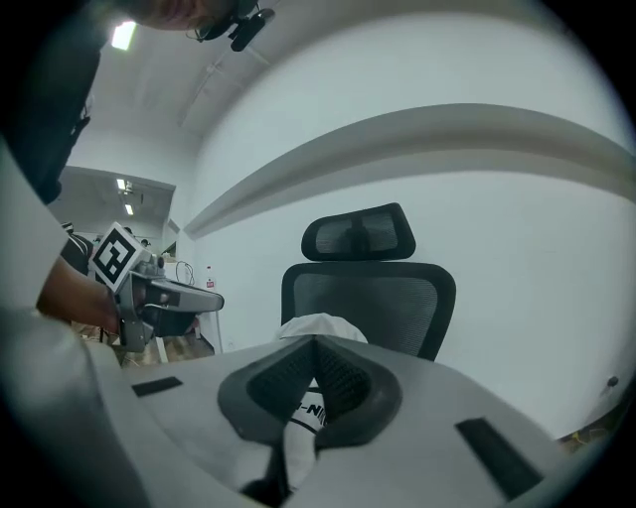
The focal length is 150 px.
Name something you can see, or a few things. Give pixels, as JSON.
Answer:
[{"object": "bag", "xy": [321, 324]}]

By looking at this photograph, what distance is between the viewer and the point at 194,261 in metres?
1.619

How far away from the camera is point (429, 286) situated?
299mm

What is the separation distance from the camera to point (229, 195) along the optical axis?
898 millimetres

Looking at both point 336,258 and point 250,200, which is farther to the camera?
point 250,200

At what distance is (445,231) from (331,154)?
526 millimetres

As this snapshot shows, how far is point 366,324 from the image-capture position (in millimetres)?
382

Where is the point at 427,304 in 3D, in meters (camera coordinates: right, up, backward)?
(0.253, -0.115, -0.296)

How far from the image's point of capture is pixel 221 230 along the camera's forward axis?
3.835 feet

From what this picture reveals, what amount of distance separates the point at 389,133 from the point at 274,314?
0.941m

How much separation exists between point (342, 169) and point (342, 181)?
59mm

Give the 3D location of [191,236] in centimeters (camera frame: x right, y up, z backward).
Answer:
(-170.7, 24.6, -164.8)

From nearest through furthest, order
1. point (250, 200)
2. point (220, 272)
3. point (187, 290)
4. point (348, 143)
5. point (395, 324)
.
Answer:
point (187, 290), point (395, 324), point (348, 143), point (250, 200), point (220, 272)

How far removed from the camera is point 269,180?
75.8cm

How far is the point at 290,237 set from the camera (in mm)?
712

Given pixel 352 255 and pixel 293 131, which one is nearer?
pixel 352 255

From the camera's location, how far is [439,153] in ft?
1.256

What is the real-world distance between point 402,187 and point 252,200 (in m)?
0.881
